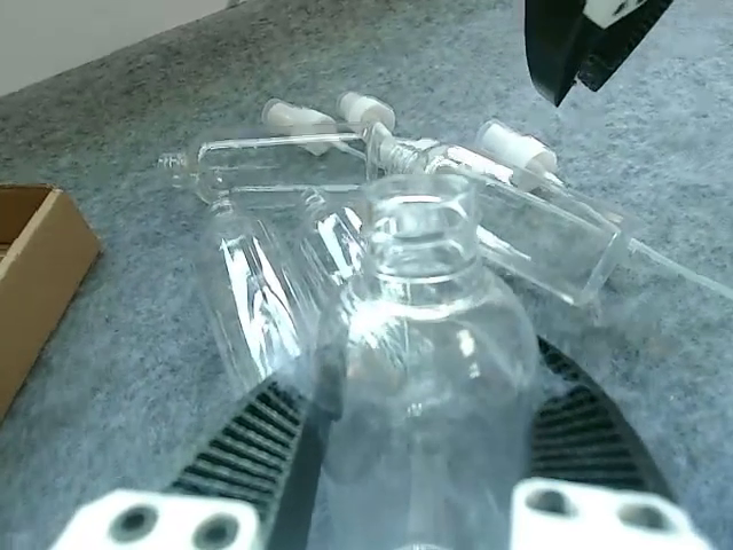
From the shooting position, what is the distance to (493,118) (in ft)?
0.99

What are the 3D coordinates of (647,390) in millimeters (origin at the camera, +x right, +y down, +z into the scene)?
(104, 43, 191)

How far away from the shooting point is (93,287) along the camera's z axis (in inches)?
9.81

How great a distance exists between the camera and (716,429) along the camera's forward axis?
0.18m

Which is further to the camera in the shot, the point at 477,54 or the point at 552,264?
the point at 477,54

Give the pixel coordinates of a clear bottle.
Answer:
[420, 298]

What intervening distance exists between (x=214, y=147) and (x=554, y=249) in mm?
199

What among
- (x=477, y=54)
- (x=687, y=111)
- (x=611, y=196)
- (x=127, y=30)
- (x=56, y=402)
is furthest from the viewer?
(x=127, y=30)

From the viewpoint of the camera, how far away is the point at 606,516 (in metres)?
0.07

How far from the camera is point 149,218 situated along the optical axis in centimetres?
27.6

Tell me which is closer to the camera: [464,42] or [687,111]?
[687,111]

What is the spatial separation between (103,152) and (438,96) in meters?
0.21

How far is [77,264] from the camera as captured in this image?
0.24m

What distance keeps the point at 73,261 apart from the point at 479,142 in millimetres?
215

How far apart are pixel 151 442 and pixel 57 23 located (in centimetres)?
32.1

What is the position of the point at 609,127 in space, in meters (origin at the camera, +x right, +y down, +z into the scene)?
(0.134, -0.081, 0.286)

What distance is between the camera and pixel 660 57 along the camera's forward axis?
32.4cm

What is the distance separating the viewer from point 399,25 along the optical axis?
14.93 inches
